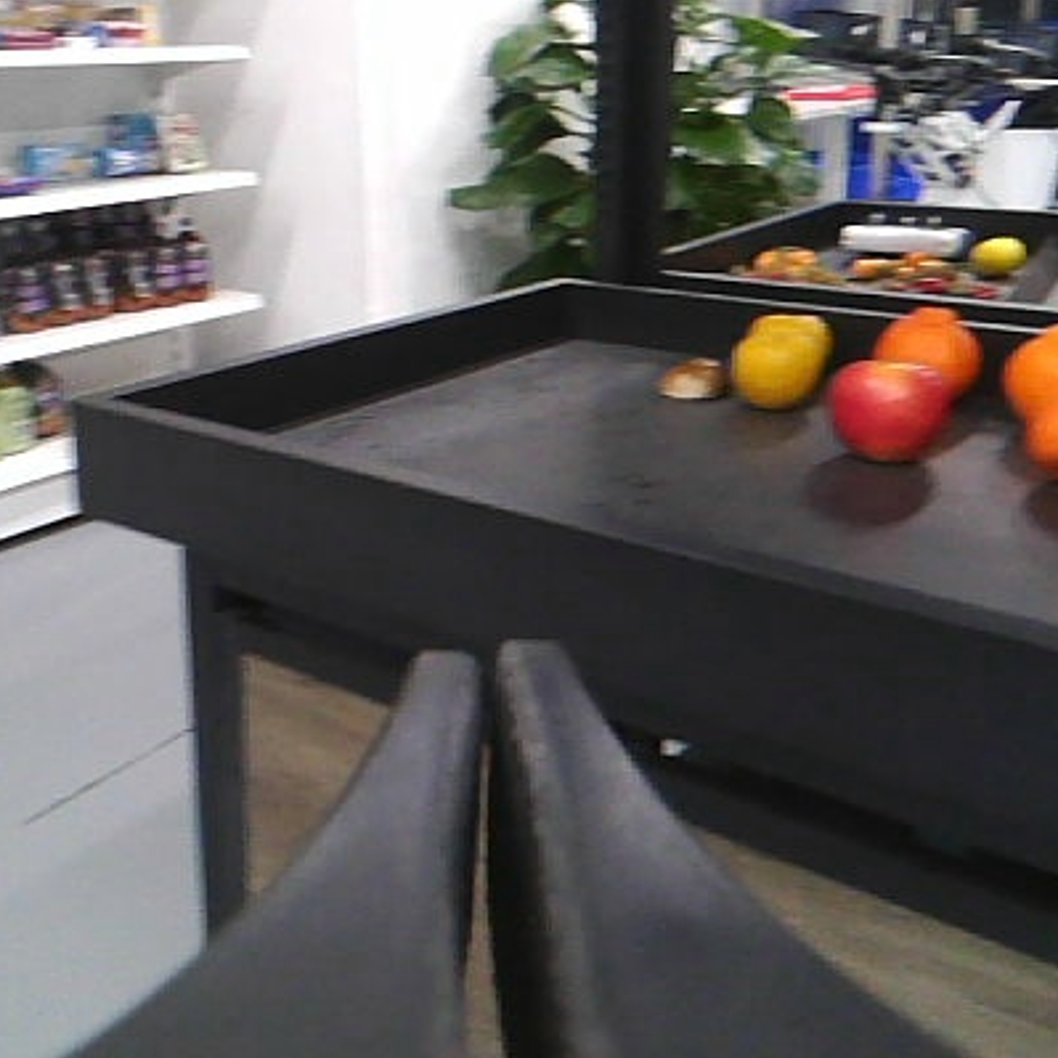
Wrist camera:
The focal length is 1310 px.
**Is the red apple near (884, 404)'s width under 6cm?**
No

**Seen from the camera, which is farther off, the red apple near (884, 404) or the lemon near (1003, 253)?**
The lemon

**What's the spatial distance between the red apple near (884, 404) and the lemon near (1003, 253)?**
93.3cm

